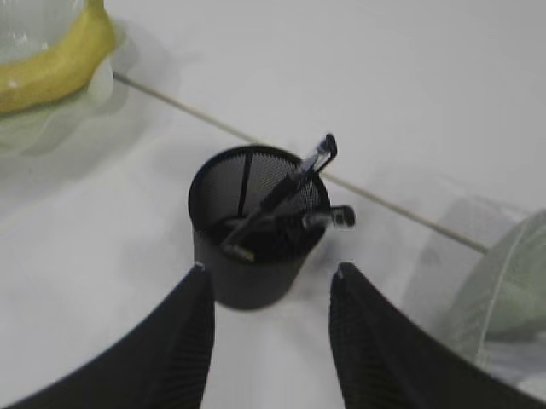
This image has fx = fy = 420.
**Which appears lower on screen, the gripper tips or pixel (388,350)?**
pixel (388,350)

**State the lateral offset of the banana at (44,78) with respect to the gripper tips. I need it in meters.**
0.186 meters left

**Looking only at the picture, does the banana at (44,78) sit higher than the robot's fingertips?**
yes

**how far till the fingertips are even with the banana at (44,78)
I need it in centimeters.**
~27.0 centimeters

